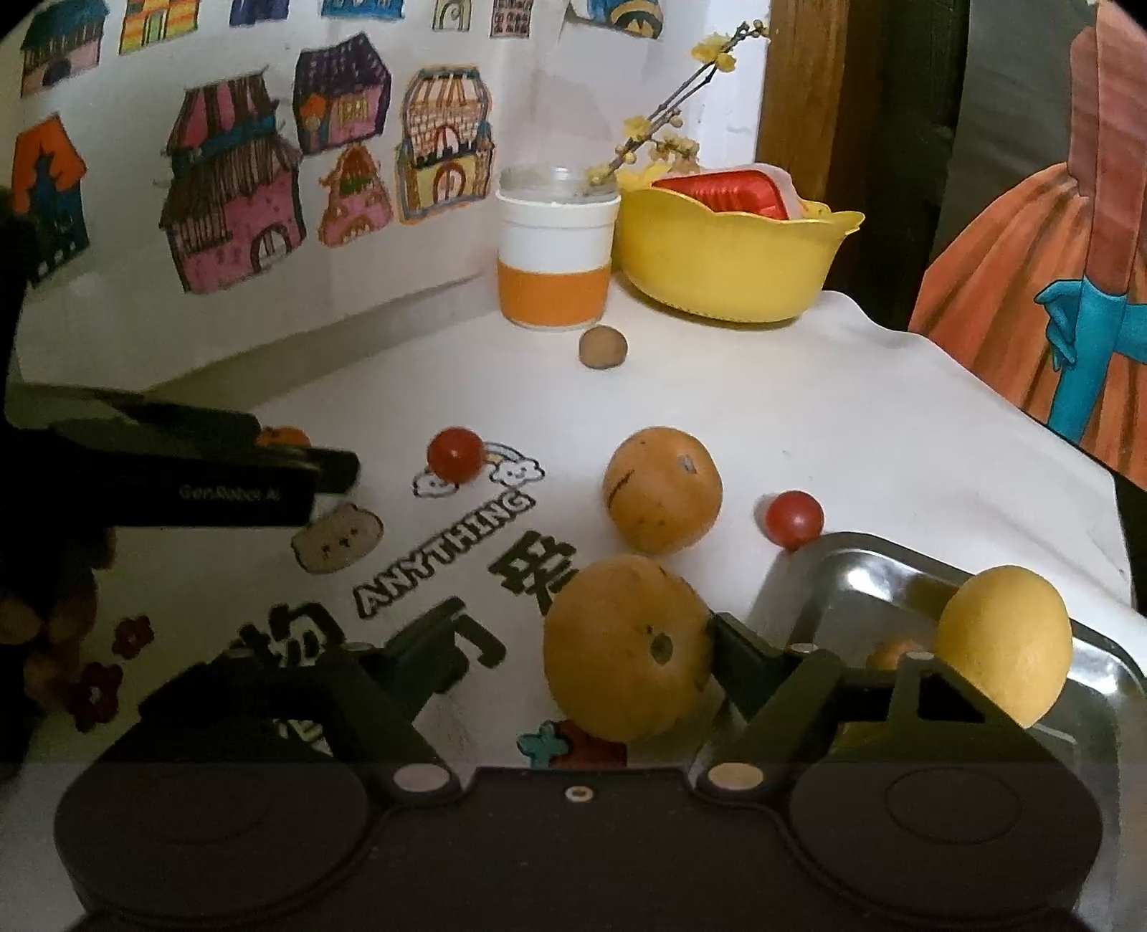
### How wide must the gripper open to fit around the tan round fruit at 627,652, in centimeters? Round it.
4 centimeters

